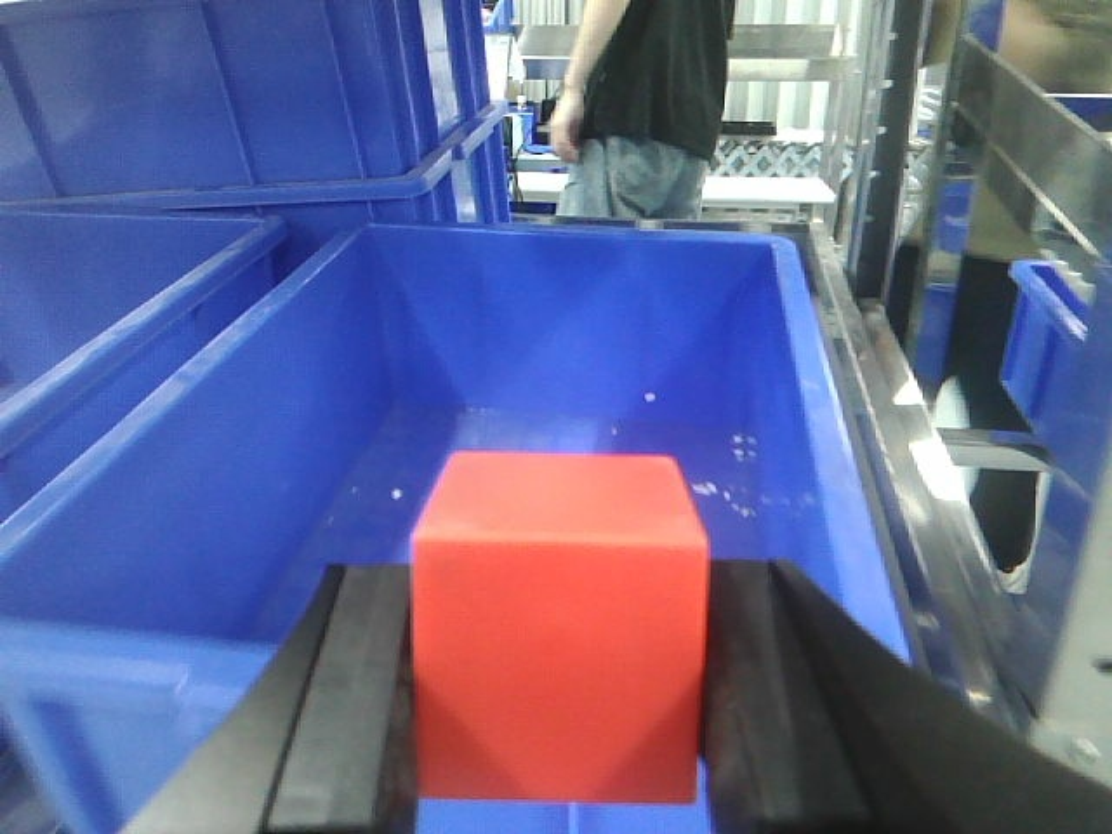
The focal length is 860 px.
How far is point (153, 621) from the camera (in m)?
0.435
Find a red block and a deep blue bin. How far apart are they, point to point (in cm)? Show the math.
Red block: pixel (560, 628), depth ≈ 10.1 cm
Deep blue bin: pixel (263, 452), depth ≈ 53.8 cm
Gap in the image plane ≈ 18.3 cm
Depth gap = 53.8 - 10.1 = 43.7 cm
Total distance = √(gap in the image plane² + depth gap²) = √(18.3² + 43.7²) = 47.4 cm
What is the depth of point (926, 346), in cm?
104.7
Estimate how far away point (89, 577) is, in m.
0.387
